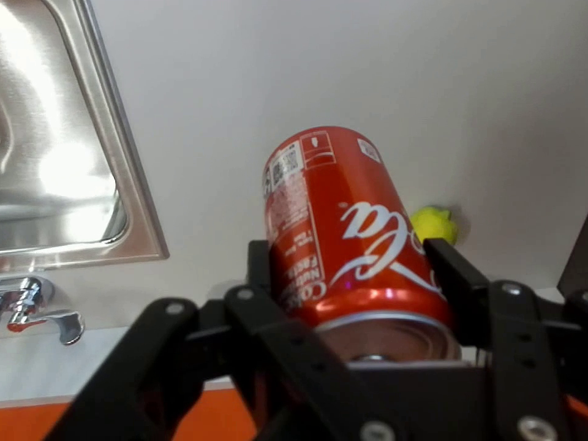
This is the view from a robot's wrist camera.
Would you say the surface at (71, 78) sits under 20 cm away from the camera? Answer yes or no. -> no
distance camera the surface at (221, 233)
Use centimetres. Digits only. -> 53.8
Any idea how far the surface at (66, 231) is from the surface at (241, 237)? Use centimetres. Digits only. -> 21.6
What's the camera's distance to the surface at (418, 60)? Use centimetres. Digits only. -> 42.9
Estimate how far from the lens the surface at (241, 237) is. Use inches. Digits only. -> 21.4
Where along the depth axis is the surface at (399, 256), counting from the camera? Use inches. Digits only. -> 5.4
